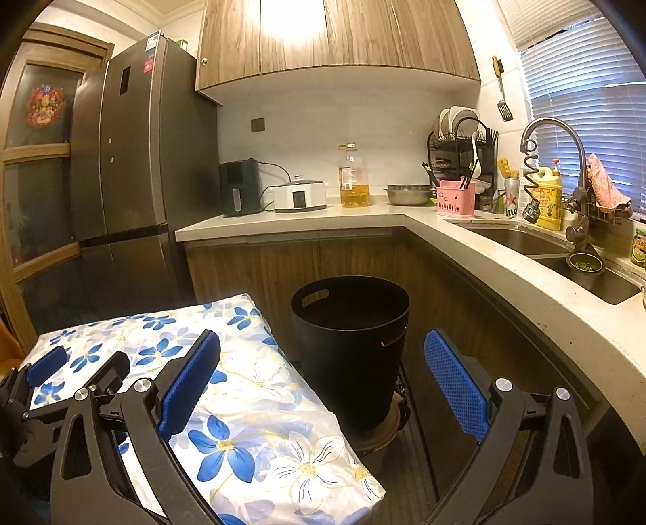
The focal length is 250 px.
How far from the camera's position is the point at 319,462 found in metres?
0.218

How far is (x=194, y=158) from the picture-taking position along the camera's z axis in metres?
1.095

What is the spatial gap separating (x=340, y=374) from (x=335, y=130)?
1366 mm

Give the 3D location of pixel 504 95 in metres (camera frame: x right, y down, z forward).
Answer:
(0.859, -0.791, 0.723)

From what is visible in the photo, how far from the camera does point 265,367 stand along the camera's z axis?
15.44 inches

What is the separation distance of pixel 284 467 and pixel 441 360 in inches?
9.50

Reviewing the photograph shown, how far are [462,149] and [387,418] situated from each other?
125.5 centimetres

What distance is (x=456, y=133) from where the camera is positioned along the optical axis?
3.099 ft

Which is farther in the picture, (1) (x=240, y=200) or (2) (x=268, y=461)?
(1) (x=240, y=200)

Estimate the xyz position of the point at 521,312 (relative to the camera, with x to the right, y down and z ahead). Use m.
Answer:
(0.281, 0.068, 0.262)

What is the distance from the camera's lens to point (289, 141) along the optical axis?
1.362 meters

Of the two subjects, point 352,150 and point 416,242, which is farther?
point 352,150

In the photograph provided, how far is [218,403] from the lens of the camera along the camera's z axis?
0.977 feet

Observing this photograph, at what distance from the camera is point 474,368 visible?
0.254 feet

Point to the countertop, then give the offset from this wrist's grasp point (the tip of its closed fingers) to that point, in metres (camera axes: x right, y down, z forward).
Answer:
(291, 224), offset (-0.117, -0.190, 0.823)

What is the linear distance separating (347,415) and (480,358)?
0.295 meters

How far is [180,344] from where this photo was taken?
17.02 inches
